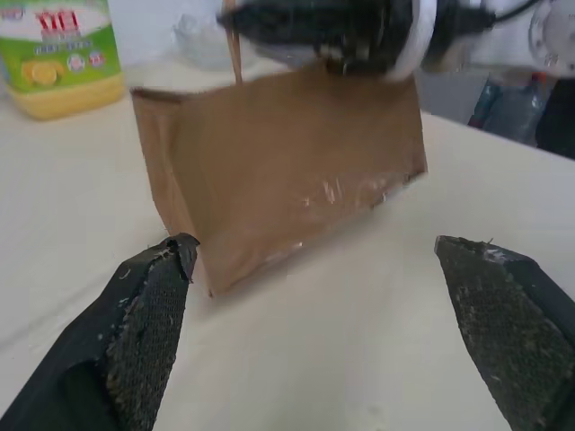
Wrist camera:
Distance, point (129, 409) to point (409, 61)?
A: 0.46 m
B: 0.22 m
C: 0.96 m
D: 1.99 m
B
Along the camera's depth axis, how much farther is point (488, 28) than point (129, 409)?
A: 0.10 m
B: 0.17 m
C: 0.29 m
B
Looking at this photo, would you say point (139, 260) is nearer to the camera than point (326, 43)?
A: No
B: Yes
B
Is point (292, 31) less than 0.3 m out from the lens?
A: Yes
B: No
A
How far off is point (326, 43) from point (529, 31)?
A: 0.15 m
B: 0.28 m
A
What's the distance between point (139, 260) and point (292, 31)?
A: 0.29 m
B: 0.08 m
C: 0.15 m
C
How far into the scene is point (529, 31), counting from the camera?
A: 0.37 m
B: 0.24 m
B
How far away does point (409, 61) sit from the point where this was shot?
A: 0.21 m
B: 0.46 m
A
